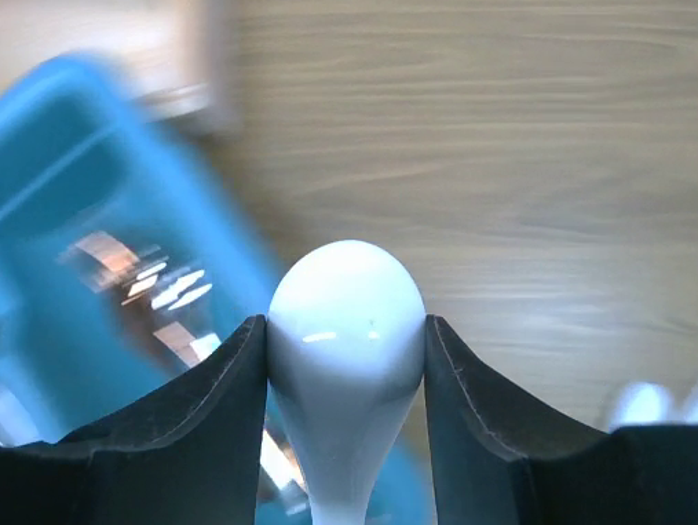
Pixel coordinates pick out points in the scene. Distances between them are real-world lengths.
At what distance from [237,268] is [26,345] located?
0.450 feet

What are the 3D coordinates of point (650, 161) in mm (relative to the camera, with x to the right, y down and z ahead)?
(183, -61, 318)

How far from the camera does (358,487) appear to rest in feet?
0.47

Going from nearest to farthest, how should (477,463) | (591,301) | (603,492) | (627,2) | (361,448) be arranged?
(603,492) < (477,463) < (361,448) < (591,301) < (627,2)

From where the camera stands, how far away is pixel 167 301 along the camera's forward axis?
1.091 feet

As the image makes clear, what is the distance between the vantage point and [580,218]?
318mm

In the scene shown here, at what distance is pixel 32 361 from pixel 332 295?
0.749ft

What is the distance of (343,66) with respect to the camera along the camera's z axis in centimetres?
35.5

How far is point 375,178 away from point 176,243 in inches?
5.00

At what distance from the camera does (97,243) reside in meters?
0.34

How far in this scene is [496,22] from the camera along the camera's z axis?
34.4 cm

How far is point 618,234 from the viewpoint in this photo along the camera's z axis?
0.31 meters

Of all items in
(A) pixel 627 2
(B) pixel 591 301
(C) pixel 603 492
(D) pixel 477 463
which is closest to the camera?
(C) pixel 603 492

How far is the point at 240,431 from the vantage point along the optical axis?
4.19 inches

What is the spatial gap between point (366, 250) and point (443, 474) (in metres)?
0.06

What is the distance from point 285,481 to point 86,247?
19.0cm

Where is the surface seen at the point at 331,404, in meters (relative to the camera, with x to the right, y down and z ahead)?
(-0.004, 0.035, 0.134)

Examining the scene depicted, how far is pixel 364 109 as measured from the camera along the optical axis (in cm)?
34.8

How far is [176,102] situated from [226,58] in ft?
0.25

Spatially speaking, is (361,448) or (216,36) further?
(216,36)

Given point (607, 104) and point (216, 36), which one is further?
point (216, 36)

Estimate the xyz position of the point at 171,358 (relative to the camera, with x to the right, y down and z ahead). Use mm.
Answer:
(-107, 58, 331)
